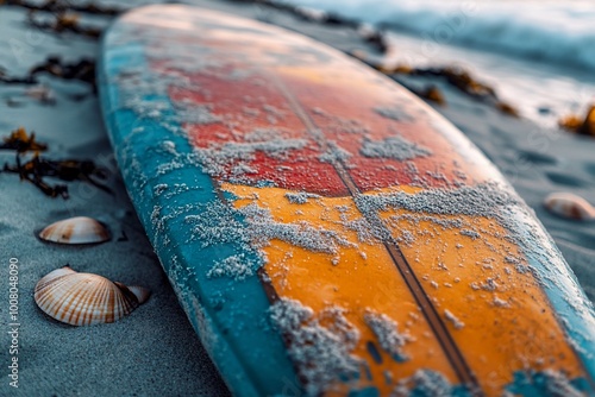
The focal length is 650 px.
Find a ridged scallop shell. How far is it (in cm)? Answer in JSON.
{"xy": [86, 297], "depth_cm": 53.9}
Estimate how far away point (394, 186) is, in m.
0.618
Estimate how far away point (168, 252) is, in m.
0.545
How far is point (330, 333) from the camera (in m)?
0.460
